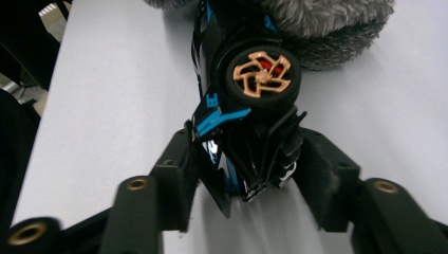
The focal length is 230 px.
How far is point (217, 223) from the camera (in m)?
0.107
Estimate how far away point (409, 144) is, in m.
0.113
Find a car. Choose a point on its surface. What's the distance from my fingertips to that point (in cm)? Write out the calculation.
Where the fingertips would meet: at (241, 144), depth: about 11.2 cm
Car: at (246, 120), depth: about 7.4 cm
Ahead = object depth - fingertip depth = 7.4 - 11.2 = -3.8 cm
Right of the fingertips: about -0.1 cm
Down from the fingertips: about -1.1 cm
Total distance = sqrt(ahead^2 + right^2 + down^2) = sqrt((-3.8)^2 + (-0.1)^2 + (-1.1)^2) = 4.0 cm
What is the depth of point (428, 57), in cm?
13.6
